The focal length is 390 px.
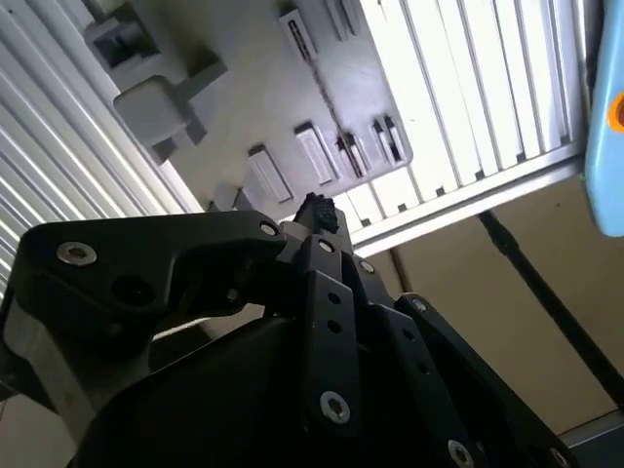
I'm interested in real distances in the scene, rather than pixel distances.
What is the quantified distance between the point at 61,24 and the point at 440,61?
1.000 ft

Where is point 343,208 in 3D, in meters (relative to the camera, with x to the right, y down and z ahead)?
(0.033, -0.025, 0.390)

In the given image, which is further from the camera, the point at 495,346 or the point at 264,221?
the point at 495,346

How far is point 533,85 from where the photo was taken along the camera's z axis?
327 mm

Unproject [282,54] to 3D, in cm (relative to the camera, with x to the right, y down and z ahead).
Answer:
(-2.3, -14.3, 30.7)

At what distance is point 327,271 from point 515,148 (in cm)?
32.9

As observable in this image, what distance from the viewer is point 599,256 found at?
1.339 m

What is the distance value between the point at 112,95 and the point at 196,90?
13.8cm

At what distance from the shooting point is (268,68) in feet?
1.025

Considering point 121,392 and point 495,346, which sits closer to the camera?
point 121,392

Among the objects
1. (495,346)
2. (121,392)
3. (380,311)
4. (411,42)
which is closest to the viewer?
(121,392)

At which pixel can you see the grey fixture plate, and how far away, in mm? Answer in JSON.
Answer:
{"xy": [244, 88], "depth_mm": 320}

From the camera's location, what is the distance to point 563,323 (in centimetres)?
55.6

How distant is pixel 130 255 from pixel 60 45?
0.326 m

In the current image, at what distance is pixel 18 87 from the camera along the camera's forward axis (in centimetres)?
32.4

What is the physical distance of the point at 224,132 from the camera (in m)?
0.340

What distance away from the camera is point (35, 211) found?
387mm

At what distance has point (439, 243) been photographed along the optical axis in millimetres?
1329
